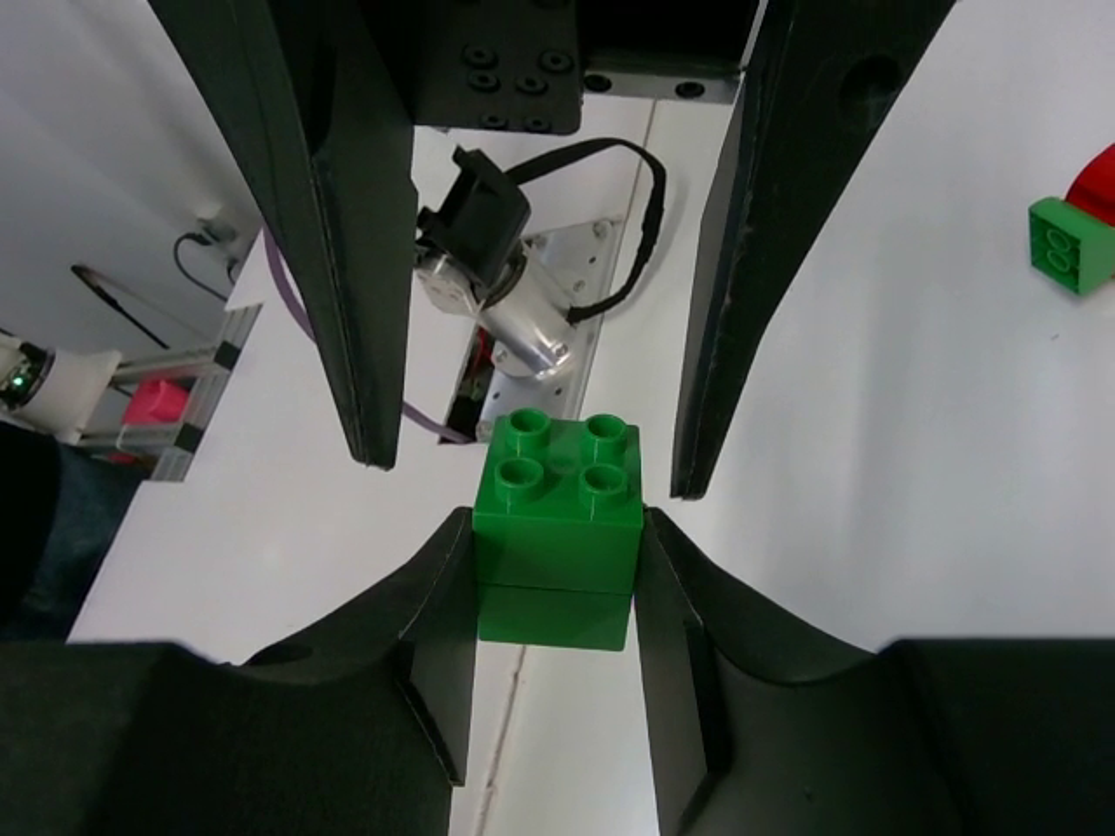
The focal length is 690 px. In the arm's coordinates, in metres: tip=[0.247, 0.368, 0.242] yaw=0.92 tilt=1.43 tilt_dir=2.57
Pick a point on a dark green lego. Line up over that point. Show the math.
Dark green lego: pixel (560, 500)
Spot straight below the gripper: (557, 525)
Error right in the picture: about 0.011 m
Error up in the picture: about -0.003 m
Picture right, in the arm's axes = (cos(yaw), sin(yaw)) = (cos(0.92), sin(0.92)) = (0.606, 0.796)
Picture up, in the arm's axes = (-sin(yaw), cos(yaw)) = (-0.796, 0.606)
Move = error right * picture right + error up * picture up = 0.011 * (0.606, 0.796) + (-0.003) * (-0.796, 0.606) = (0.009, 0.007) m
Goal = tip + move = (0.247, 0.368) + (0.009, 0.007) = (0.256, 0.375) m
Length of the move = sqrt(0.009^2 + 0.007^2) = 0.011 m
Lined up to begin with (within 0.02 m)? 0.011 < 0.02, so yes
